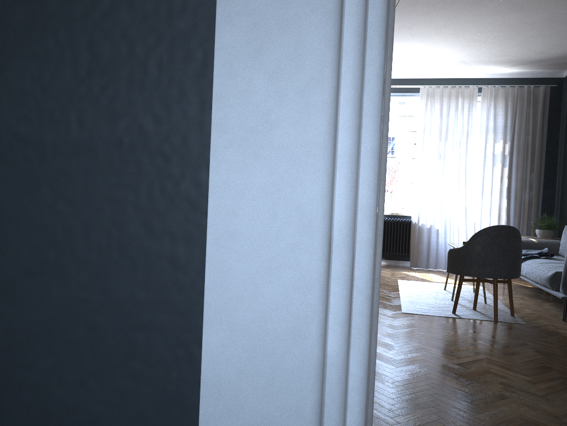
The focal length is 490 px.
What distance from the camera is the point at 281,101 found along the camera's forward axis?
0.99 ft

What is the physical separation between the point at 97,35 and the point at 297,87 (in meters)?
0.16

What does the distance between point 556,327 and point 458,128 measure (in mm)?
4097

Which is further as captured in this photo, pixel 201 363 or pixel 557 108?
pixel 557 108

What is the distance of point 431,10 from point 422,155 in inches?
105

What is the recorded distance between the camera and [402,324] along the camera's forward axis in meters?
3.86

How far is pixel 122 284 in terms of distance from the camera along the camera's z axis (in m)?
0.36

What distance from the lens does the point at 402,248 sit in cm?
764

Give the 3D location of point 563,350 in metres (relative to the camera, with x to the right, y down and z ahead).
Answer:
(1.90, 0.88, 3.33)

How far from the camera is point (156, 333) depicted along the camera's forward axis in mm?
354

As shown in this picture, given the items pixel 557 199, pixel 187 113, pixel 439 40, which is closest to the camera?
pixel 187 113

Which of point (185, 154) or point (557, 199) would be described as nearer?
point (185, 154)

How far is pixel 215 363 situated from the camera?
314 mm

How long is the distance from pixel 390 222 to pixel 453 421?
5.74 m

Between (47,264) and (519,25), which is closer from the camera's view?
(47,264)

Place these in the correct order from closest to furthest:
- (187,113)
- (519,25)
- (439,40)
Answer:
(187,113) → (519,25) → (439,40)

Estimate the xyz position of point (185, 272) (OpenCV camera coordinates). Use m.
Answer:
(-0.07, 0.04, 0.35)

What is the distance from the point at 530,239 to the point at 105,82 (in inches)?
264

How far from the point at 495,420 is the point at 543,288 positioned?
9.80 feet

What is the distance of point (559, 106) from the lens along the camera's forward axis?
726cm

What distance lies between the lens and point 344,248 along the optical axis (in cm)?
31

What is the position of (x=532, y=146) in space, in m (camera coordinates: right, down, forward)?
(3.62, -1.08, 7.15)

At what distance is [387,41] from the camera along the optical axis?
4.02ft
